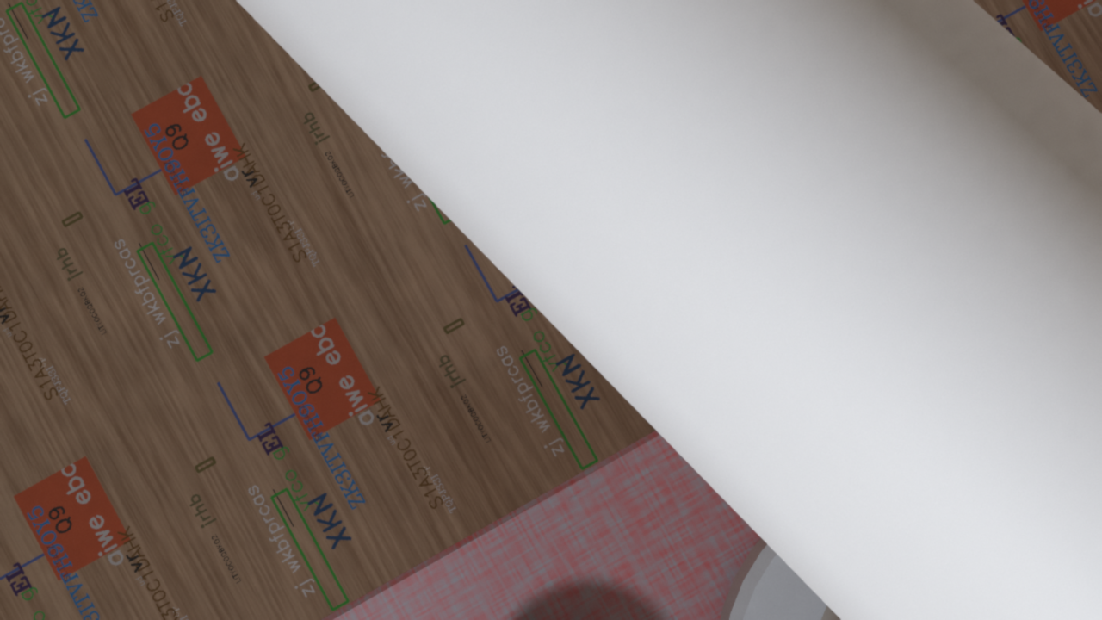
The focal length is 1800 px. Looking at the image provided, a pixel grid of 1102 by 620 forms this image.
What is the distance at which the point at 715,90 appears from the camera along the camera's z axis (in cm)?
23.5

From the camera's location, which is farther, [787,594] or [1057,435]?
[787,594]

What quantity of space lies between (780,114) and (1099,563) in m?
0.069

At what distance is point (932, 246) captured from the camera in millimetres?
227

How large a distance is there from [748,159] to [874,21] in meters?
0.027

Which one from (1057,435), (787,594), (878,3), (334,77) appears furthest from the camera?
(787,594)

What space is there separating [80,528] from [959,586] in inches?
52.10

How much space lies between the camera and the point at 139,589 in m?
1.464

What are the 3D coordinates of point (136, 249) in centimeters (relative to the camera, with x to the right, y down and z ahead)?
(-34.3, -5.0, 149.1)

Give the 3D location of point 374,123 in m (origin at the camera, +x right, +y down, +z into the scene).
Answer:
(-0.027, -0.028, 0.274)

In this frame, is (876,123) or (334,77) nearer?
(876,123)

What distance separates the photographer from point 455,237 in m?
1.492

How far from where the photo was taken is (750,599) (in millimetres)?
595

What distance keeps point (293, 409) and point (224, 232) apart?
157 mm

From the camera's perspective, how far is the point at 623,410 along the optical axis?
147.9 cm

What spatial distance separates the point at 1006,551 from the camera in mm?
223

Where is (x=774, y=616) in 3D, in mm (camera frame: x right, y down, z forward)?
(74, 101, 595)

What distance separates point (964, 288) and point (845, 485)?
3.0 centimetres

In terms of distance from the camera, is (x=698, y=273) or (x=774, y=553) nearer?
(x=698, y=273)

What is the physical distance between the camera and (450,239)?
4.896ft

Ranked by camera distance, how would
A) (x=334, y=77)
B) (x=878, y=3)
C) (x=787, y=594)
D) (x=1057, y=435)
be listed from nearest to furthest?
(x=1057, y=435)
(x=878, y=3)
(x=334, y=77)
(x=787, y=594)

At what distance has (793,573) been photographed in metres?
0.596
